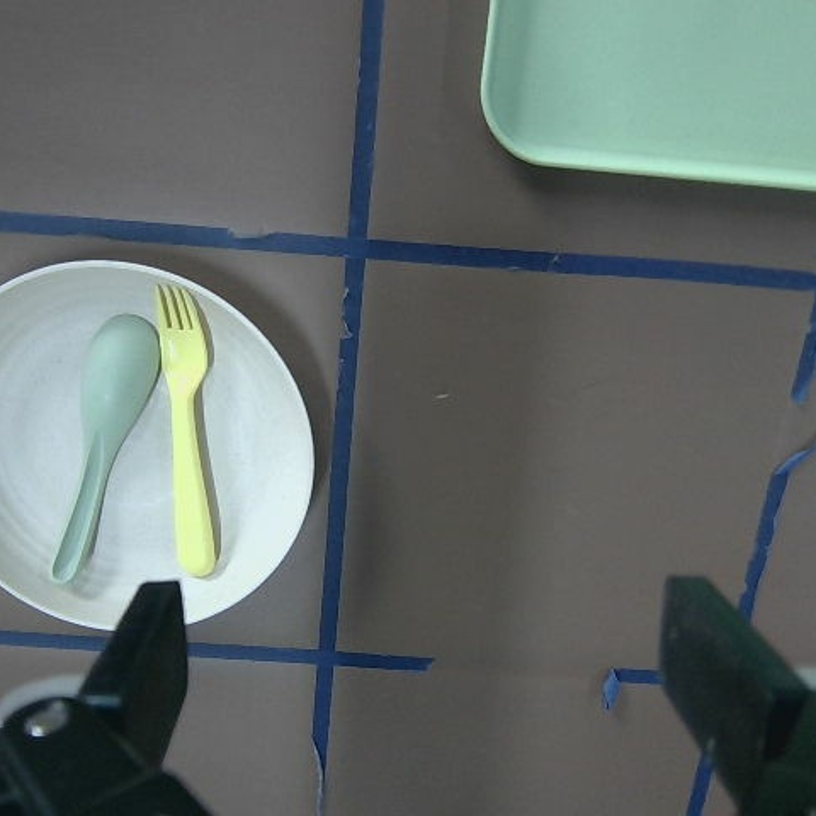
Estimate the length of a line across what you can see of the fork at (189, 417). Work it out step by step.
Physical span ~ 15.6 cm
Edges: (178, 286), (203, 574)
Apparent span = sqrt((203 - 178)**2 + (574 - 286)**2) = 289 px
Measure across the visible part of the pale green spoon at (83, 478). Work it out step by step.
Physical span ~ 14.9 cm
Edges: (51, 576), (138, 317)
Apparent span = sqrt((138 - 51)**2 + (576 - 317)**2) = 273 px
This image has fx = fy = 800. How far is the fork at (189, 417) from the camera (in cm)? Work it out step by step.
Depth = focal length * physical span / apparent span = 800 * 15.6 / 289 = 43.2 cm
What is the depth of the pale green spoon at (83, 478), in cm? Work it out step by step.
Depth = focal length * physical span / apparent span = 800 * 14.9 / 273 = 43.7 cm
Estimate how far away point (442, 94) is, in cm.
37.4
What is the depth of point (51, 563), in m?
0.430
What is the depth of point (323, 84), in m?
0.373
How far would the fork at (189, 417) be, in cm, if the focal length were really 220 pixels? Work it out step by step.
Depth = focal length * physical span / apparent span = 220 * 15.6 / 289 = 11.9 cm
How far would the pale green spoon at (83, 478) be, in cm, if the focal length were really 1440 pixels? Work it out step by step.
Depth = focal length * physical span / apparent span = 1440 * 14.9 / 273 = 78.6 cm
